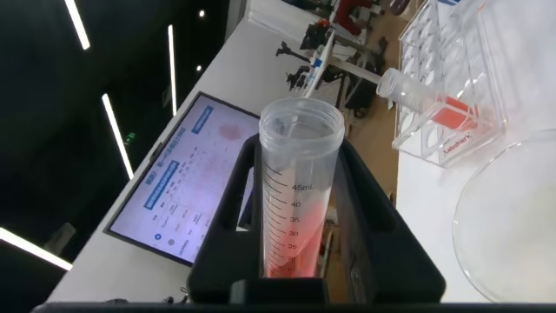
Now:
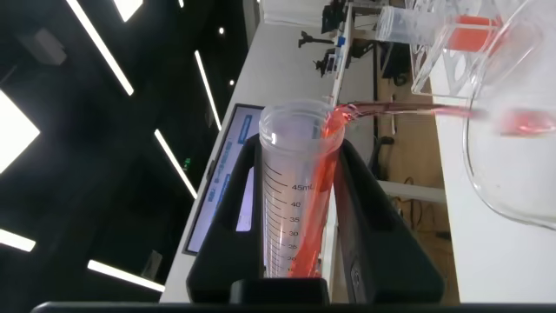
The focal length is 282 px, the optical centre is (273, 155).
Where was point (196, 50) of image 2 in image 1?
[171, 25]
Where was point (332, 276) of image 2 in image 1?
hidden
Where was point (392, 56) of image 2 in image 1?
[357, 90]
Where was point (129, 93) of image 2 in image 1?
[85, 47]
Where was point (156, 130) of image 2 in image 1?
[105, 95]
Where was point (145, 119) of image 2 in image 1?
[94, 79]
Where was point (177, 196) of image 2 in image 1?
[110, 171]
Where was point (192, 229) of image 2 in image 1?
[120, 210]
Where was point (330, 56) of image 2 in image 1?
[303, 73]
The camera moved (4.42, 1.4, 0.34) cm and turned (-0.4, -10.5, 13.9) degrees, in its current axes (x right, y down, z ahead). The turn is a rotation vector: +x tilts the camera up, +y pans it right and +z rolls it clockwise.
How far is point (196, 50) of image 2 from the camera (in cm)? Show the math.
Same point in image 1: (171, 25)
Lens distortion: small
Without the rotation = (171, 25) rotated by (0.4, 10.5, -13.9) degrees = (199, 51)
Parallax in x = 199 - 196 = 3 px, too small to triangulate
Estimated depth ≈ 595.9 cm
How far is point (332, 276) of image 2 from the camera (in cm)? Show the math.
Same point in image 1: hidden, so can't triangulate
Estimated depth ≈ 130.1 cm
